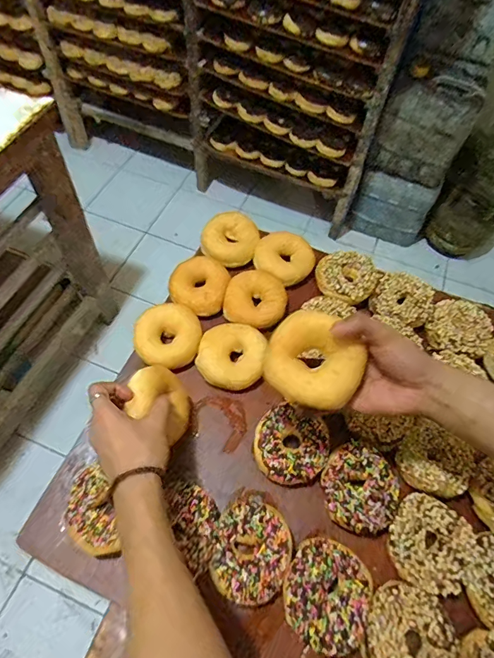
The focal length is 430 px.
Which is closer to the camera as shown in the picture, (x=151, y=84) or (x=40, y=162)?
(x=40, y=162)

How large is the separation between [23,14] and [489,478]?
2.25 metres

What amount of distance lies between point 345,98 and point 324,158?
209mm

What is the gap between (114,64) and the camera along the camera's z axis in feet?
5.47

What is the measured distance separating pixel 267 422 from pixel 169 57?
1.52 meters

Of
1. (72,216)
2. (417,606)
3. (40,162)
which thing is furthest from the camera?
(72,216)

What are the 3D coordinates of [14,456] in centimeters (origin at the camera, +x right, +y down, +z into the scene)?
(-69.1, 37.6, 127.8)

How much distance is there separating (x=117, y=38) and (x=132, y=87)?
0.18 m

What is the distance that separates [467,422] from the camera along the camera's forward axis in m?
0.43

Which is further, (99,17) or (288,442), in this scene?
(99,17)

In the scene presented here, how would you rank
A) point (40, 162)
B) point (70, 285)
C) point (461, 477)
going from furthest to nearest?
point (70, 285), point (40, 162), point (461, 477)

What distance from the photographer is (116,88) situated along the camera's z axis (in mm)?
1737

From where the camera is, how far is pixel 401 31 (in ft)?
3.94

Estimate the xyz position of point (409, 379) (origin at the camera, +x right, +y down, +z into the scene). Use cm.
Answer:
(16.1, 4.9, 43.3)

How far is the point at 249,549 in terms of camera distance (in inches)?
18.87

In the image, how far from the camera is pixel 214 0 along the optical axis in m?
1.32

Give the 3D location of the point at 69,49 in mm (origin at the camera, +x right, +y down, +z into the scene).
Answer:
(-723, -1140, 1724)

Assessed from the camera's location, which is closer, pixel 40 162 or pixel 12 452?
pixel 40 162

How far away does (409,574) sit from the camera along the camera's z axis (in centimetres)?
48.0

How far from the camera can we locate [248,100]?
1548 mm

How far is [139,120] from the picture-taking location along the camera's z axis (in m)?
1.91

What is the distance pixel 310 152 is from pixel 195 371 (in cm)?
122.5

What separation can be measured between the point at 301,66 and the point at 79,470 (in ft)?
4.45
